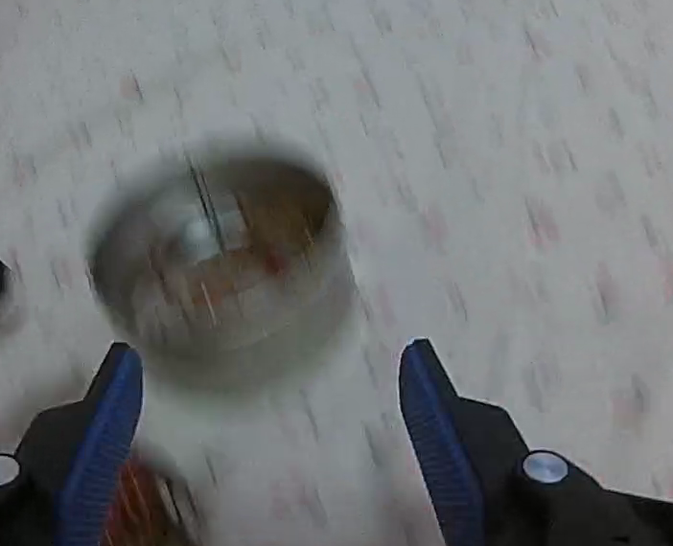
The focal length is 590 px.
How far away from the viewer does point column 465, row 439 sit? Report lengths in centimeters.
Approximately 9.1 cm.
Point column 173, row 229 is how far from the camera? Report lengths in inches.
Estimated at 10.0 in.
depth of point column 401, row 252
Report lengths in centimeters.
Roughly 24.7 cm from the viewpoint.
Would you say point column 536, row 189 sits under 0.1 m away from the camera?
no
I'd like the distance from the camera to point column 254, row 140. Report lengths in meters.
Close to 0.319 m.
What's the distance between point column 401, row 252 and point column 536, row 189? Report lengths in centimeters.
About 6.6 cm apart.
